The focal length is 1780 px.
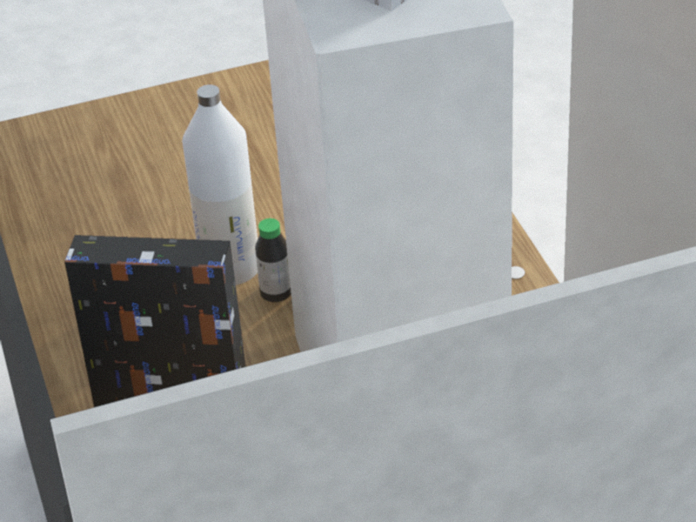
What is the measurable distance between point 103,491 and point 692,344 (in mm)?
601

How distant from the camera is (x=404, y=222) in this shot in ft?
6.360

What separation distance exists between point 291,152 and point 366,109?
316 millimetres

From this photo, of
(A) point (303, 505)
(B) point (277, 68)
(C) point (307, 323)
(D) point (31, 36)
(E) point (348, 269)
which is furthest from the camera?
(D) point (31, 36)

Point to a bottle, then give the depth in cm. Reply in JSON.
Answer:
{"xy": [221, 181], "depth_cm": 244.5}

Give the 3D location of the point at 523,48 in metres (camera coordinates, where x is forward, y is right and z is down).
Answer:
(4.292, 0.423, -0.514)

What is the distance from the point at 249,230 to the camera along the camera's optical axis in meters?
2.525

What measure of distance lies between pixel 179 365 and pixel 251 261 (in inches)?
13.43

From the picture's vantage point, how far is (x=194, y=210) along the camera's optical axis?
8.212ft

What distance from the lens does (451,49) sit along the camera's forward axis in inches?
71.19

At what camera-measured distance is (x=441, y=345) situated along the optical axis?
5.449 ft

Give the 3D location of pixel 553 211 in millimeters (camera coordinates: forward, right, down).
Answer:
(3808, 441, -105)

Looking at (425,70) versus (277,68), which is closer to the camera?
(425,70)

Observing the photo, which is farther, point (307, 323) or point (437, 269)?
point (307, 323)

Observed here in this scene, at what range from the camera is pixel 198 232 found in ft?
8.286

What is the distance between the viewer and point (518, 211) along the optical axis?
3814mm

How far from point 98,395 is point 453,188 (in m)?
0.636

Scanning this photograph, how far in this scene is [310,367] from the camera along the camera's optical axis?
63.89 inches
